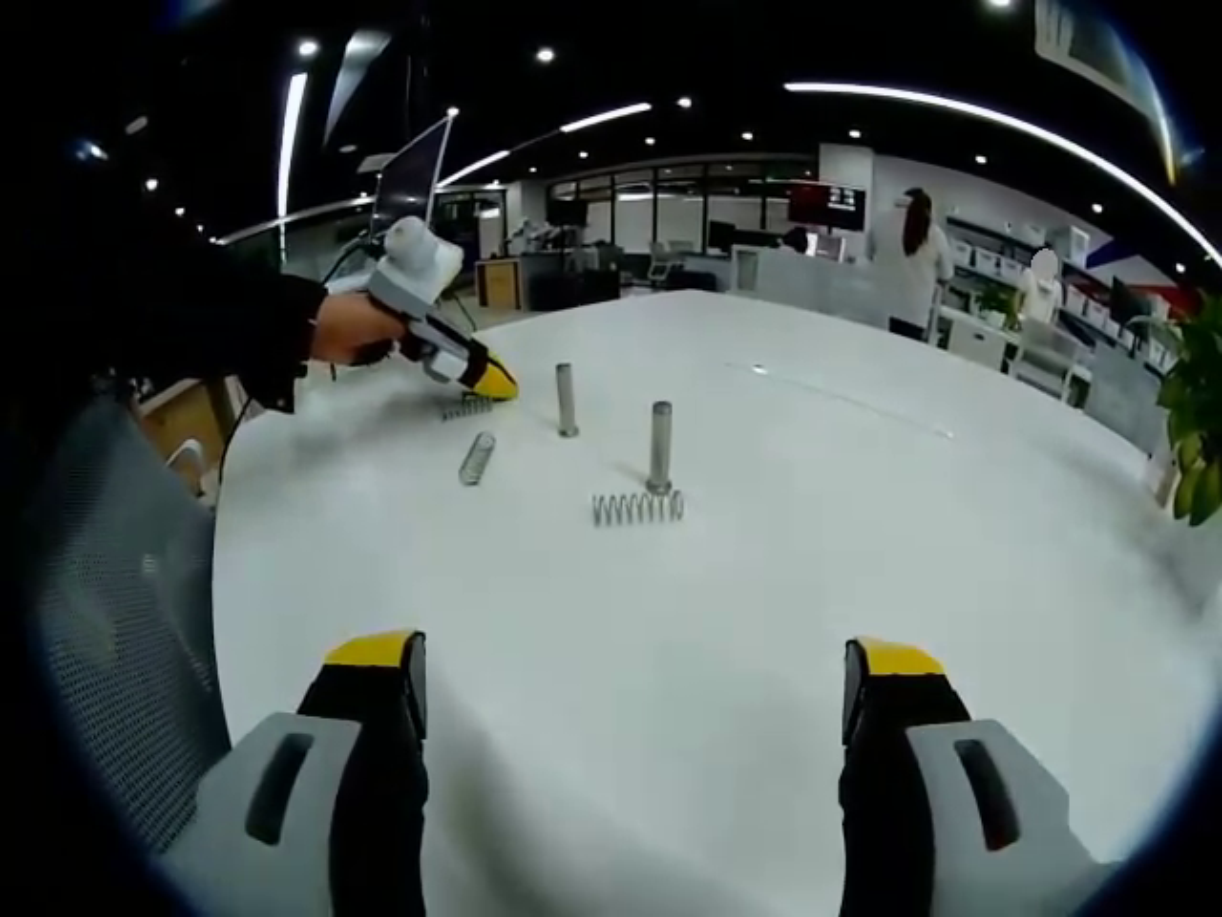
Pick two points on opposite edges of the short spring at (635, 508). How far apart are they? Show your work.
Actual size ≈ 5.4 cm
Opposite edges: (594, 511), (684, 506)
Size in the image = √((684 - 594)² + (511 - 506)²) = 90 px
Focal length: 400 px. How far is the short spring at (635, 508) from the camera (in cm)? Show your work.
Depth = focal length · actual size / size in the image = 400 · 5.4 / 90 = 24.0 cm
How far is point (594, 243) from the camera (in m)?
5.722
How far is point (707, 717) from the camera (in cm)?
13.1
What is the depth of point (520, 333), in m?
0.649
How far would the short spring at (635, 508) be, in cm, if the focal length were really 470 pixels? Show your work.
Depth = focal length · actual size / size in the image = 470 · 5.4 / 90 = 28.2 cm
